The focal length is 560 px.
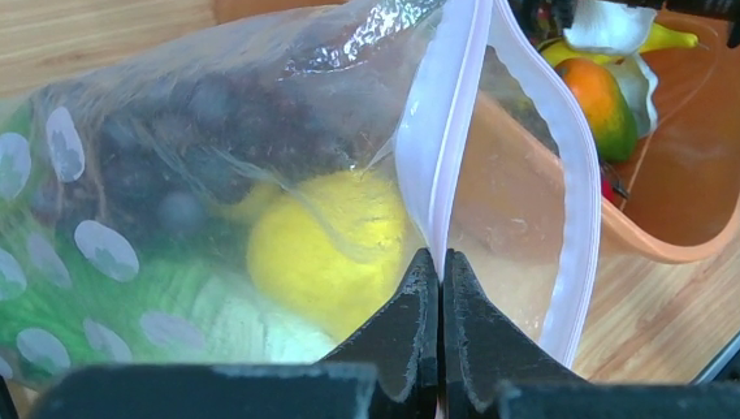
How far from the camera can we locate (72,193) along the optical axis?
262mm

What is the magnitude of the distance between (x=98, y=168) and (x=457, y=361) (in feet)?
0.718

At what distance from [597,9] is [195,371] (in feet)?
1.551

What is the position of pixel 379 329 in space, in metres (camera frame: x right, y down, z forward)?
(0.002, 0.020, 0.093)

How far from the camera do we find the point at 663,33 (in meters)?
0.429

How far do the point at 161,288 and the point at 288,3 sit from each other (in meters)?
0.156

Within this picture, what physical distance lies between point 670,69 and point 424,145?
0.409 m

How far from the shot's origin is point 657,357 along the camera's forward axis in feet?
1.607

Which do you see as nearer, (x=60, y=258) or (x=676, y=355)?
(x=60, y=258)

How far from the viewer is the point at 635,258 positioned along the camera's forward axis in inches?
19.93

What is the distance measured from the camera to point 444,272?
0.124 metres

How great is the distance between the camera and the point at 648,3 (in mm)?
308

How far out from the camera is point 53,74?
36.7cm

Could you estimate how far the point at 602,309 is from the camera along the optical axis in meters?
0.479

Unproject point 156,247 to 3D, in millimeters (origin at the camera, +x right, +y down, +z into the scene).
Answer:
(-90, 16, 256)

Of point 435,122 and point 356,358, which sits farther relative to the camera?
point 435,122

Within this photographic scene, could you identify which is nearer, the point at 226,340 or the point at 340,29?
the point at 340,29
